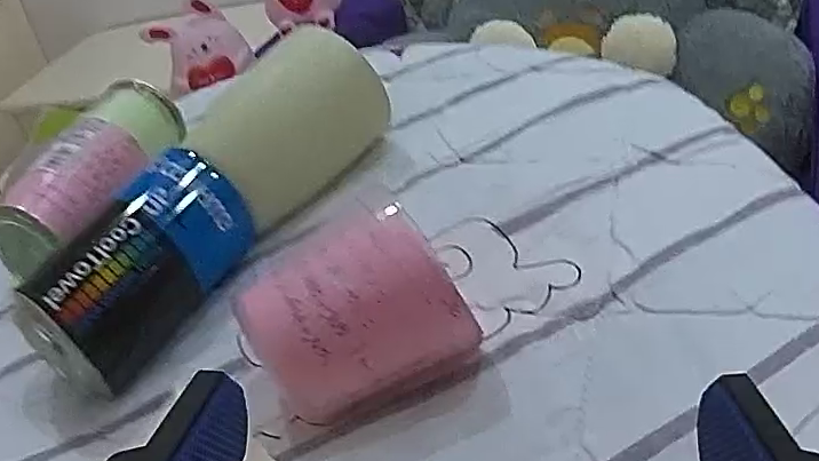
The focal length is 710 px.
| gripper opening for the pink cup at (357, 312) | 6.6 centimeters |
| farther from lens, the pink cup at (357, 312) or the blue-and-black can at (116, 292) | the blue-and-black can |
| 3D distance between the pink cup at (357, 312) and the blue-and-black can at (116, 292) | 11.8 centimeters |
